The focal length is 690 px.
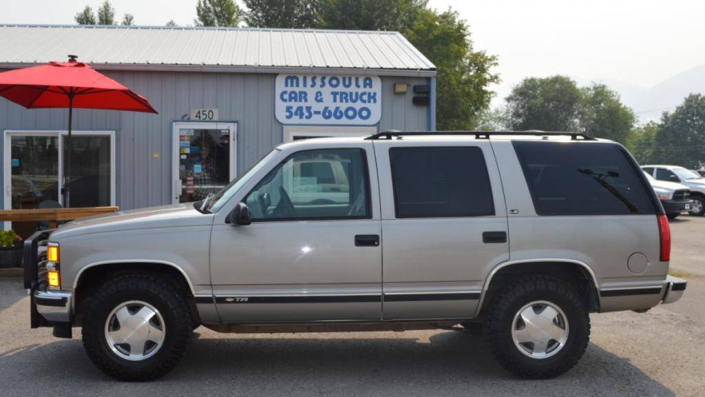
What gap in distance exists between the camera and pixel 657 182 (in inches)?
866

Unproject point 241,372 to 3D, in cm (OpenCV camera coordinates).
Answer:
(-88, 139, 555)

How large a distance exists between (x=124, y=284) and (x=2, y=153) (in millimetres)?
8141

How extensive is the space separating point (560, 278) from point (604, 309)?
1.33 ft

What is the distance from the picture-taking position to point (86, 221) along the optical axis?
18.3 feet

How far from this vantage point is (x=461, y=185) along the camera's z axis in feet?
17.5

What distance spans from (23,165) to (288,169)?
843cm

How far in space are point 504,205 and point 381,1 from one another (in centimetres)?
4132

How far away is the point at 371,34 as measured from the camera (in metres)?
15.6

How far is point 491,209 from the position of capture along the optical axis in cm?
529

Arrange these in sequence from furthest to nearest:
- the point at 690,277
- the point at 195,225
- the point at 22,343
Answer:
1. the point at 690,277
2. the point at 22,343
3. the point at 195,225

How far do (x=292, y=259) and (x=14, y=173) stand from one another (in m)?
8.83

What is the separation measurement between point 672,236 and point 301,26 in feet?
127

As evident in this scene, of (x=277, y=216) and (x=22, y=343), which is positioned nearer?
(x=277, y=216)

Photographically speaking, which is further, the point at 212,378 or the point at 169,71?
the point at 169,71

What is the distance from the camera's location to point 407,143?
543 cm

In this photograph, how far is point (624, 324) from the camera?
7375 mm

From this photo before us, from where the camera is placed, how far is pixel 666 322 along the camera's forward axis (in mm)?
7441

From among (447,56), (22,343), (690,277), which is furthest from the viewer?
(447,56)

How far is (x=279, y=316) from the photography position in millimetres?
5180

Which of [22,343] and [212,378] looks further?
[22,343]

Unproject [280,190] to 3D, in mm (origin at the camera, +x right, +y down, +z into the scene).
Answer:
(-550, -61, 5309)

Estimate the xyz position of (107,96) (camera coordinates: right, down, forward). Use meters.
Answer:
(-3.63, -1.51, 10.28)
